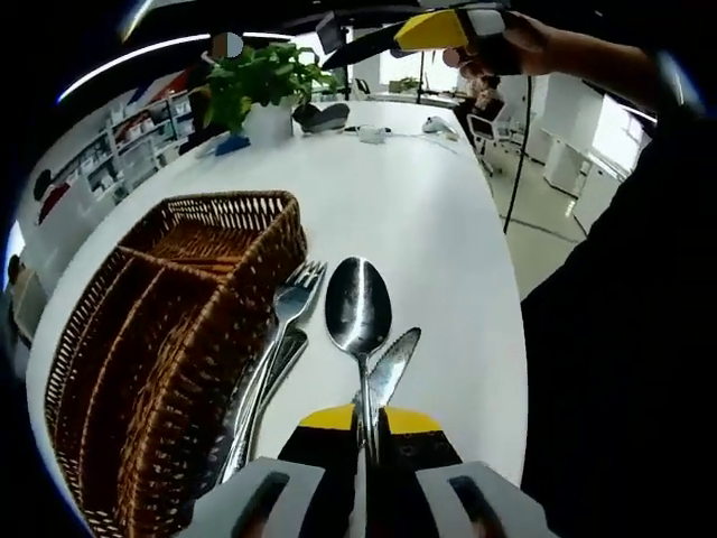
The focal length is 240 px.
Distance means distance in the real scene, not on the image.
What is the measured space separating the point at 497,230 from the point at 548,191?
3.03 meters

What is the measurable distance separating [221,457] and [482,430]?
15.5 cm

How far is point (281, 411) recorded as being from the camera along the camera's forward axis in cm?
12.0

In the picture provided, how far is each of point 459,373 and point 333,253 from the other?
5.57 inches

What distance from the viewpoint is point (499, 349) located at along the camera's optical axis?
0.15 meters

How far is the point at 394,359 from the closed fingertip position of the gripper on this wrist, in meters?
0.03

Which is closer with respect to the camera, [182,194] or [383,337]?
[383,337]

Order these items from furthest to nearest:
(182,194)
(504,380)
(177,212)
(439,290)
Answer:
(182,194)
(177,212)
(439,290)
(504,380)

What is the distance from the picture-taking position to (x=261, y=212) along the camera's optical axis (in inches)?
7.80

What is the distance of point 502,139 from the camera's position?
1.92 metres

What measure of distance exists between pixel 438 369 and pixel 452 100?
335.4 cm

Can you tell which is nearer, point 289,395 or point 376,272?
point 289,395

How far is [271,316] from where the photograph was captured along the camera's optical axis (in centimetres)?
15.8

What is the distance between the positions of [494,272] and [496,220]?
99 millimetres

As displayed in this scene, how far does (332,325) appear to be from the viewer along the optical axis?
0.15 metres

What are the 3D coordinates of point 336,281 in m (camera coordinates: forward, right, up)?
(0.164, -0.025, 0.007)

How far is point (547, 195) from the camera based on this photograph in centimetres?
203.5

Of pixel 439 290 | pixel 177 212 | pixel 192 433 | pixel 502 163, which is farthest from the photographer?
pixel 502 163

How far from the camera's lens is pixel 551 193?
6.927 feet

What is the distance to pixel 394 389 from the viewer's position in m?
0.13

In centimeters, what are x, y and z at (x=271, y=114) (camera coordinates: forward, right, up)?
(44.0, -25.8, 45.2)

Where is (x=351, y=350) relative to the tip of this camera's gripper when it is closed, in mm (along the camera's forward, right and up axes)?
(20, -11, 14)

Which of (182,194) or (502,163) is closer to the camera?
(182,194)

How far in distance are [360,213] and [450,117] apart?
104.5 centimetres

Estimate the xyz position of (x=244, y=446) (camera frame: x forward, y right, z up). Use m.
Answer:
(0.098, -0.072, -0.088)

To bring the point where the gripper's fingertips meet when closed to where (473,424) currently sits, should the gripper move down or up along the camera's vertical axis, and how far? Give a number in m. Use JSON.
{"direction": "down", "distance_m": 0.028}

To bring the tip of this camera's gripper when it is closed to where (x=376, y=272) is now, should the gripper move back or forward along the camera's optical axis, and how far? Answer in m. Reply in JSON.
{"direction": "forward", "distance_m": 0.037}
